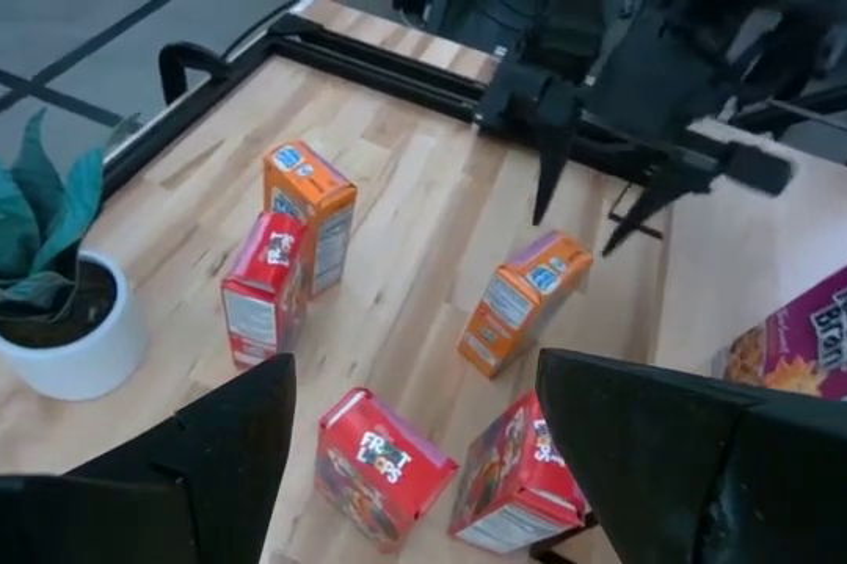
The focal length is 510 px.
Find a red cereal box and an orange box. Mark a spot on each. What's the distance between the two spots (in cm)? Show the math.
Red cereal box: at (383, 470), depth ~ 27.9 cm
Orange box: at (532, 282), depth ~ 37.1 cm
Gap across the image ~ 15.3 cm
Depth gap = 37.1 - 27.9 = 9.2 cm
Total distance = sqrt(gap across the image**2 + depth gap**2) = sqrt(15.3**2 + 9.2**2) = 17.9 cm
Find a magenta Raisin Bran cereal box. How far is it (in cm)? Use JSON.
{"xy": [800, 353], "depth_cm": 25.4}
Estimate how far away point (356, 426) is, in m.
0.289
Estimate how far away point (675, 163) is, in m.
0.307
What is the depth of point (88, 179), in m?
0.293
